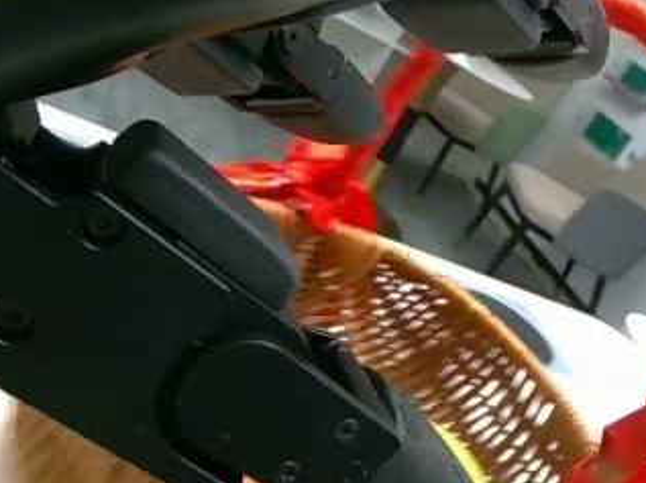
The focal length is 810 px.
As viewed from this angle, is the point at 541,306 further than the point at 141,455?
Yes

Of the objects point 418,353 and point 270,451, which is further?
point 418,353

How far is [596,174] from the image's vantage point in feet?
11.093

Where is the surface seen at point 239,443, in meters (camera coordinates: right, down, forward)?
(-0.009, 0.022, 0.091)

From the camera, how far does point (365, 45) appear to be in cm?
390.8

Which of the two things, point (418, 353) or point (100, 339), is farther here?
point (418, 353)

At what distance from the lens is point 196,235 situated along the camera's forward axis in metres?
0.092

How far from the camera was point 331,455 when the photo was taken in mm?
97

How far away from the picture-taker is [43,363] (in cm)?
8.7

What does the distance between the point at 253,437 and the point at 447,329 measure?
0.833ft

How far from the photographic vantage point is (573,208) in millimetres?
3013

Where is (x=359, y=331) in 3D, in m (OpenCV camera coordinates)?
(0.016, 0.037, 0.346)

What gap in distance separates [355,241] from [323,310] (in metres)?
0.035

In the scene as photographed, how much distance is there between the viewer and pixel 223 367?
3.56 inches

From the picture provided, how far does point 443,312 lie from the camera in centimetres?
34.0

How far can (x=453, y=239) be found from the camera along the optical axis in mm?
3083

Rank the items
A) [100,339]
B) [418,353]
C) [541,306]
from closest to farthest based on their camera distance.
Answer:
[100,339]
[418,353]
[541,306]

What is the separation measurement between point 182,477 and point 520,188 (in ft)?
9.984

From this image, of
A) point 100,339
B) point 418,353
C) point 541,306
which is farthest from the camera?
point 541,306

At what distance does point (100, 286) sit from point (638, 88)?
367.8 cm

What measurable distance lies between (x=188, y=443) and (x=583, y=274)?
3.166 meters

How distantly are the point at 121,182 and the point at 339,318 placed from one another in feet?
0.861

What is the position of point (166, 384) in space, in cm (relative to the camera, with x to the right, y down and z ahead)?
(-1.6, 1.5, 9.0)
